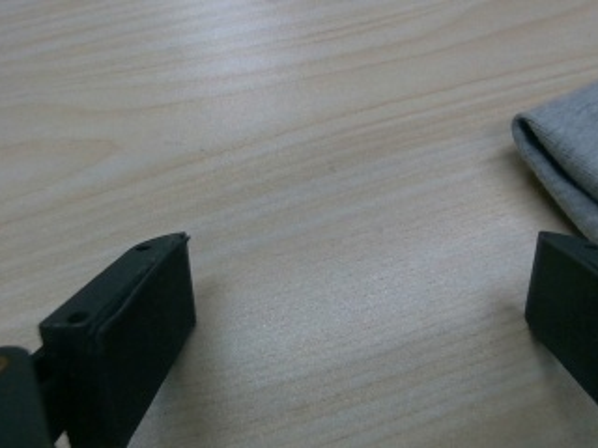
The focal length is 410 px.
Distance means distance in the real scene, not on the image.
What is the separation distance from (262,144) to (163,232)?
38mm

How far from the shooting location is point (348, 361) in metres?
0.091

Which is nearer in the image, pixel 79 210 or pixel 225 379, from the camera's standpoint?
pixel 225 379

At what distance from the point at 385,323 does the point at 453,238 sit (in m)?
0.030

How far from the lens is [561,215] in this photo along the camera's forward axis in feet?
0.353

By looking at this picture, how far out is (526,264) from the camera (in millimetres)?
101

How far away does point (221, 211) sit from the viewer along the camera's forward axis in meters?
0.112

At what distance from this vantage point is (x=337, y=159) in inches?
4.67

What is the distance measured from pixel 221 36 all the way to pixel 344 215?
0.087 m

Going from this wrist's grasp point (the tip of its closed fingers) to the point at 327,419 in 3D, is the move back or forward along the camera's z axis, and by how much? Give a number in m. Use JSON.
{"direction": "back", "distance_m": 0.026}

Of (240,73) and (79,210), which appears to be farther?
(240,73)

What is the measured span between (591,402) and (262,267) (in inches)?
3.21

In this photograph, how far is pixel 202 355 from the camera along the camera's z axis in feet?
0.307

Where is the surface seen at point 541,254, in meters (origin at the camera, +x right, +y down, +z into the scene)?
(0.050, 0.006, 0.079)

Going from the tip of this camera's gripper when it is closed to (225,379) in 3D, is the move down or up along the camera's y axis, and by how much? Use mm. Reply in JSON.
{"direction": "down", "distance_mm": 28}

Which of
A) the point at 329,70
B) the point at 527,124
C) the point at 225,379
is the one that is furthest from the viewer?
the point at 329,70

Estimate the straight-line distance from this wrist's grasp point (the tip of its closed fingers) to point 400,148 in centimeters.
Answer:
3.3

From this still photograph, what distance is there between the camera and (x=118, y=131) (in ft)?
0.418

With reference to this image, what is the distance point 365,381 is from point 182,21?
0.462ft

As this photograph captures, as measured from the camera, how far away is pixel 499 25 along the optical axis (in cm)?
14.6

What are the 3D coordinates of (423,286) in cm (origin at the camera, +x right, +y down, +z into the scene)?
(3.1, 1.6, 9.9)

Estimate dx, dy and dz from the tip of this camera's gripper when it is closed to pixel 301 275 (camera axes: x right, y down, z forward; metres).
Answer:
(-0.018, 0.006, -0.010)

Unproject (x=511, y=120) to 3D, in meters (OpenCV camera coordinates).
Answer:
(0.068, -0.033, 0.124)

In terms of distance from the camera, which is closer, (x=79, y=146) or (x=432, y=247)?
(x=432, y=247)

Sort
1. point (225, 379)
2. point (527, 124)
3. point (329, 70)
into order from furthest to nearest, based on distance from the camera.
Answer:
point (329, 70), point (527, 124), point (225, 379)

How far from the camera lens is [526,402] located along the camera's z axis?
85mm
